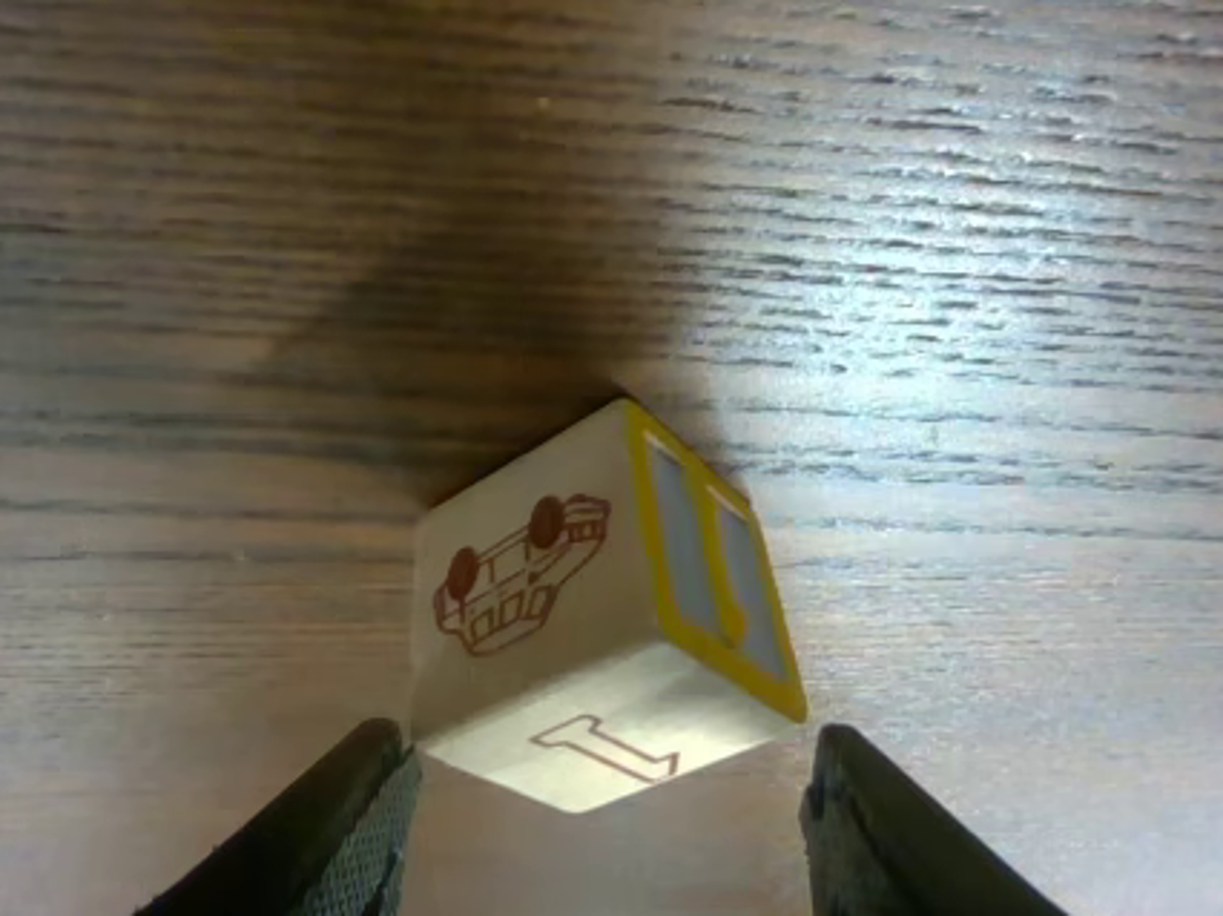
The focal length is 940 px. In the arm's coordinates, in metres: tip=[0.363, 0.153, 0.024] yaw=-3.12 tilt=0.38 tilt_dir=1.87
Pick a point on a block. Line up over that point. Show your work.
Block: at (607, 676)
Where the gripper would land: (600, 757)
Gap right in the image ≈ 0.001 m
Gap up in the image ≈ 0.016 m
Image right, in the arm's axes = (cos(yaw), sin(yaw)) = (cos(-3.12), sin(-3.12)) = (-1.000, -0.022)
Image up, in the arm's axes = (-sin(yaw), cos(yaw)) = (0.022, -1.000)
Move = gap right · image right + gap up · image up = 0.001 · (-1.000, -0.022) + 0.016 · (0.022, -1.000) = (-0.001, -0.016) m
New position = tip + move = (0.363, 0.153) + (-0.001, -0.016) = (0.362, 0.137) m
Length of the move = √((-0.001)² + (-0.016)²) = 0.016 m
Already lined up (within 0.02 m)? 0.016 < 0.02, so yes
